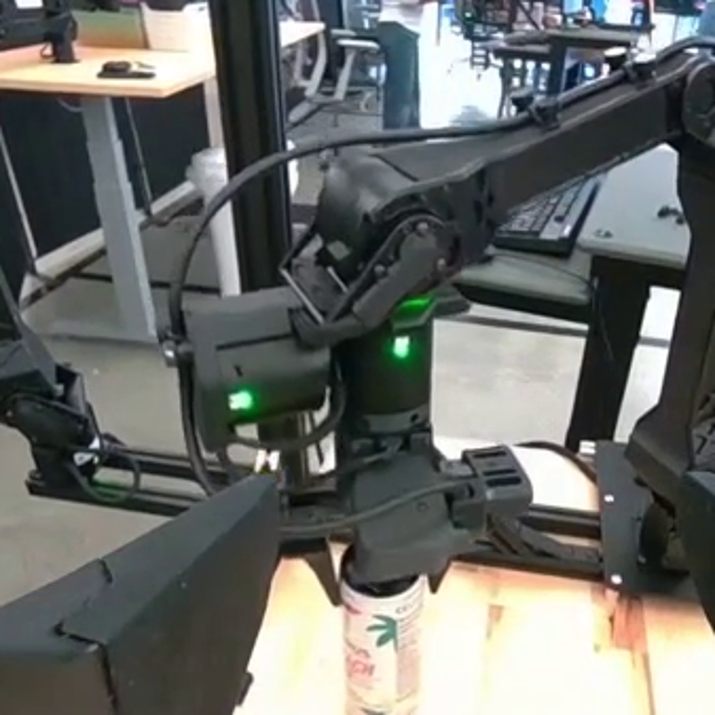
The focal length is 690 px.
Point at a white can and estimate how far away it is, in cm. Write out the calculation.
Location: (381, 656)
Opposite edges: (343, 655), (422, 655)
Size in pixels = 422 - 343 = 79 px
True size ~ 5.4 cm
Distance from the camera = focal length * true size / size in pixels = 690 * 5.4 / 79 = 47.2 cm
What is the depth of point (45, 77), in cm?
190.8
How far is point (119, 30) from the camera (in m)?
2.27
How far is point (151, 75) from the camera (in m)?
1.97
